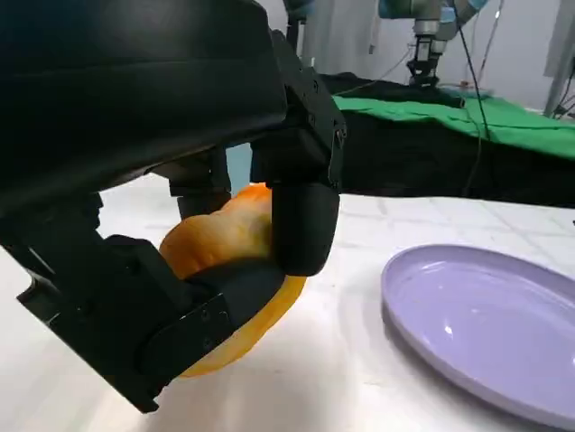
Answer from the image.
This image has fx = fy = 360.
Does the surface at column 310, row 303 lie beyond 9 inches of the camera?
yes
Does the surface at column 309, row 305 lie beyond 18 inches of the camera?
no
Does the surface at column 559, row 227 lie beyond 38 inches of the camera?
no
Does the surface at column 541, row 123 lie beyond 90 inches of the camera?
no
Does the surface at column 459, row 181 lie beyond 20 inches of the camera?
yes
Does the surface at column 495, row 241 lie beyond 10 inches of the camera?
yes
